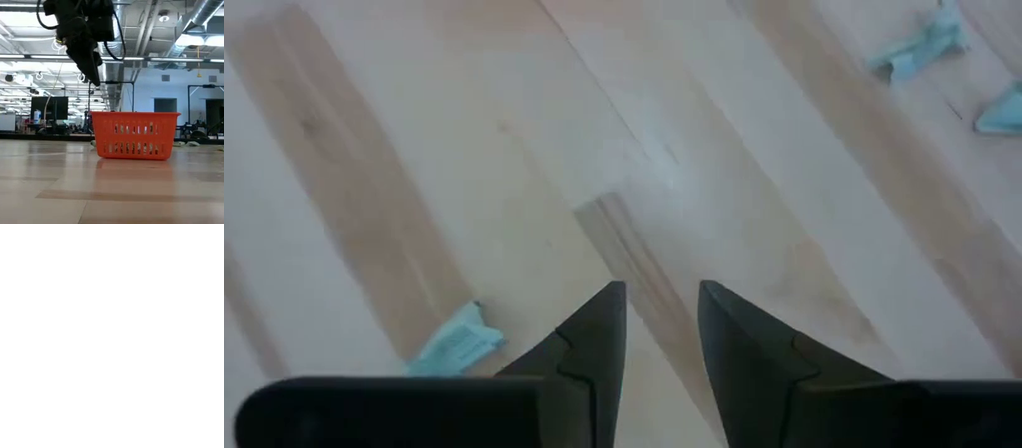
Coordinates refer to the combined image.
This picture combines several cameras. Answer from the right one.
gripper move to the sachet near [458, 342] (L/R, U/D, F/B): 7.5 centimeters left; 4.1 centimeters down; 3.4 centimeters forward
